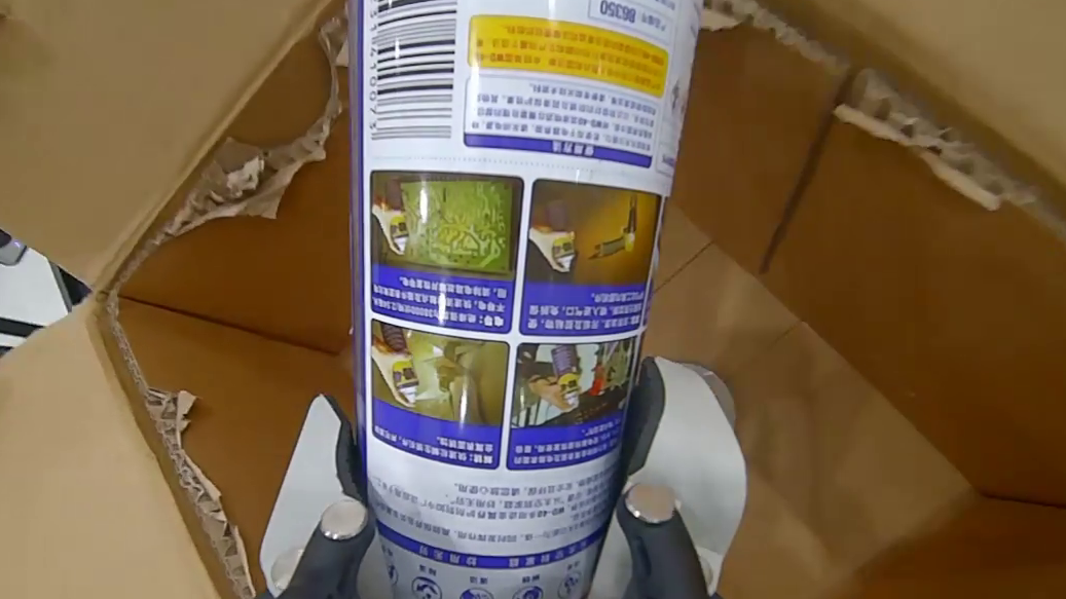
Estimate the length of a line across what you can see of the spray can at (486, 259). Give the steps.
Physical size ≈ 5.5 cm
Endpoints: (351, 255), (656, 265)
Size in the image = √((656 − 351)² + (265 − 255)²) = 305 px
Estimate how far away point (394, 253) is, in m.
0.082
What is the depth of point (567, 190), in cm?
7.4
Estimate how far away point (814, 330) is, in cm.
25.0
